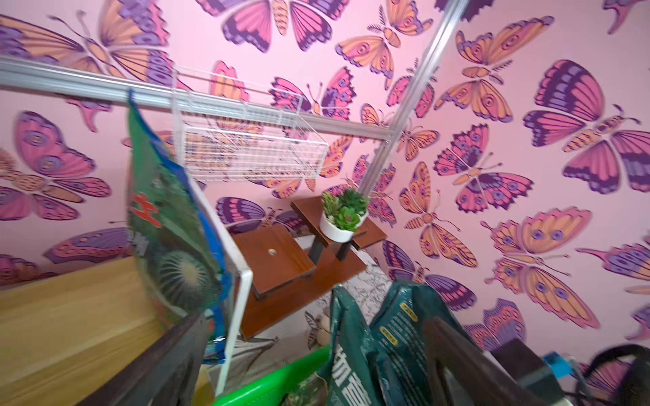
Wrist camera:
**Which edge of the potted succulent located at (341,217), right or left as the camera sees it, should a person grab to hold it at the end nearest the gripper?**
Left

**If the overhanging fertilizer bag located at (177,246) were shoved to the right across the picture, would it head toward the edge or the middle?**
The middle

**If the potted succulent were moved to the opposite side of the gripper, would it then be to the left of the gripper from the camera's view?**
Yes

